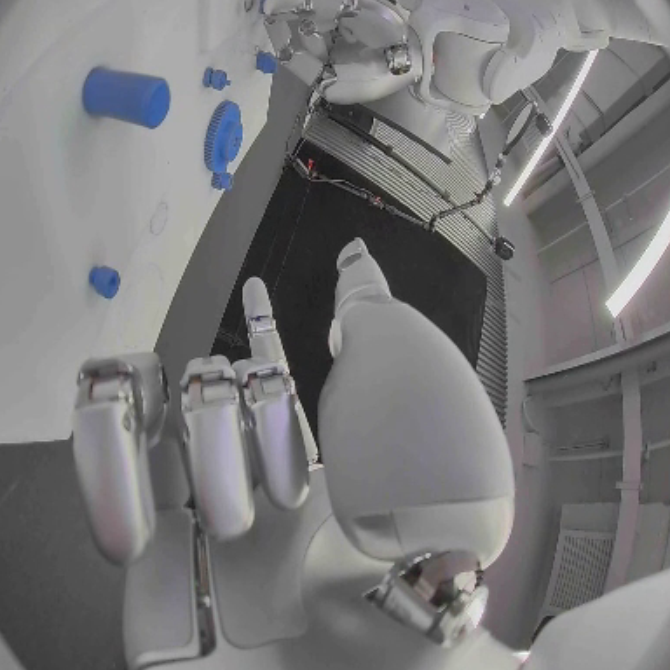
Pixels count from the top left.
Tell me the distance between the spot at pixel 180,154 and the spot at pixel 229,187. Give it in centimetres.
8.9
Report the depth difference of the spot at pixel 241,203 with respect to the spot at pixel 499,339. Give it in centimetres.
-115.0
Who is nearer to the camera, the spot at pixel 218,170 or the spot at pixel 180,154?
spot at pixel 180,154
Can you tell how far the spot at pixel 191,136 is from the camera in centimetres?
14.4
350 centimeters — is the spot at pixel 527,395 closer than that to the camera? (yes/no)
Yes
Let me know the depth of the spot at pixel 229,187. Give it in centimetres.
22.7
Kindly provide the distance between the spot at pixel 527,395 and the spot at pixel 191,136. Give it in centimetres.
238.4
